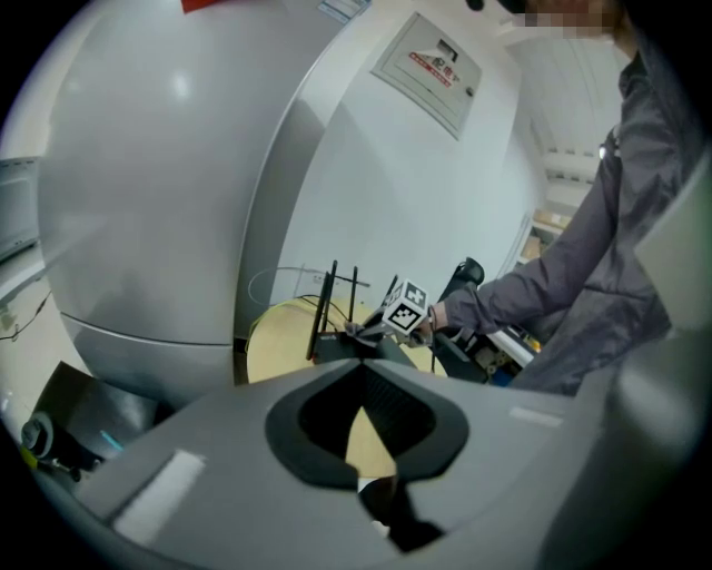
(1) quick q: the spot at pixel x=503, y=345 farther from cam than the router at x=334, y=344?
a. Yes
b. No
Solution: a
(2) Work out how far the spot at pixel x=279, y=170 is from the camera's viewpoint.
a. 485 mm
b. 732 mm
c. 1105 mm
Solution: a
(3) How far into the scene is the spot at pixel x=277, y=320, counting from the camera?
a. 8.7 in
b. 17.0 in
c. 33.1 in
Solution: b
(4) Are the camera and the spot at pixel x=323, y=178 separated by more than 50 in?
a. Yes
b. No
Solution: b
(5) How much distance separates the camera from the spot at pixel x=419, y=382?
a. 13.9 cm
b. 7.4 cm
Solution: b
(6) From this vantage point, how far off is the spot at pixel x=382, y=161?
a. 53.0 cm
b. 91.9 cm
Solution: a
